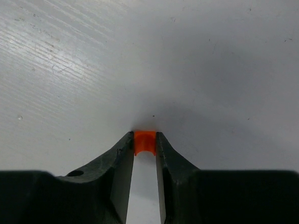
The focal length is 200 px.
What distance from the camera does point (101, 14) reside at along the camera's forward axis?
11.5 cm

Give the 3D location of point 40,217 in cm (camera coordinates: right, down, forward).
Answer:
(-1.9, 1.8, 3.5)

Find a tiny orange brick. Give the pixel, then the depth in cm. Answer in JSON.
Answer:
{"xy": [145, 141], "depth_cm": 14.9}

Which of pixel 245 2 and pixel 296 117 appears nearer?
pixel 245 2

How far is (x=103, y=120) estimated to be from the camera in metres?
0.145

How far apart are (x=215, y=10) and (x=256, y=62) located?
0.043m

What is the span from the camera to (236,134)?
15.1cm

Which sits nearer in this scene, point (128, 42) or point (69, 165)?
point (128, 42)

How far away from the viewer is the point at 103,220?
0.067 meters

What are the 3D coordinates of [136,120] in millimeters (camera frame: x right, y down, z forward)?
(-9, 6, 145)

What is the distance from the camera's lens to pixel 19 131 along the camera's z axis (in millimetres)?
148

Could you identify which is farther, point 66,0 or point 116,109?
point 116,109

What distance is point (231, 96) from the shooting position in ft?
0.451

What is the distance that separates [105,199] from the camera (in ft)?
0.209

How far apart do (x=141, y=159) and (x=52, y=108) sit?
0.251 ft

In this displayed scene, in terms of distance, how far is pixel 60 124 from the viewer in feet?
0.478

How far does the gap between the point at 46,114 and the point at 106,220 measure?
0.101 meters

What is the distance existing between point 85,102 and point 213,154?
10.6 centimetres
